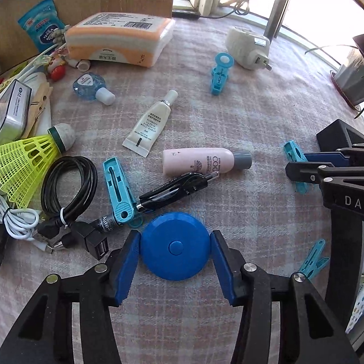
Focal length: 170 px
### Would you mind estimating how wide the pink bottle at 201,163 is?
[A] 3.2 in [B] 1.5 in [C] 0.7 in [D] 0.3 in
[C] 0.7 in

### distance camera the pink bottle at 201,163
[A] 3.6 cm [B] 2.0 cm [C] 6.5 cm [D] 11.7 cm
[D] 11.7 cm

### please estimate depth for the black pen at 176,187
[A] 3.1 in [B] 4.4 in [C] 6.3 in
[B] 4.4 in

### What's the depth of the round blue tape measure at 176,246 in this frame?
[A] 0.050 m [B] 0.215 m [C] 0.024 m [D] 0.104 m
[D] 0.104 m

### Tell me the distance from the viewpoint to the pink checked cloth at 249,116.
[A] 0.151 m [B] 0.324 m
[A] 0.151 m

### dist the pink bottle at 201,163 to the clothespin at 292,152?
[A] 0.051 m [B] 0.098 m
[B] 0.098 m

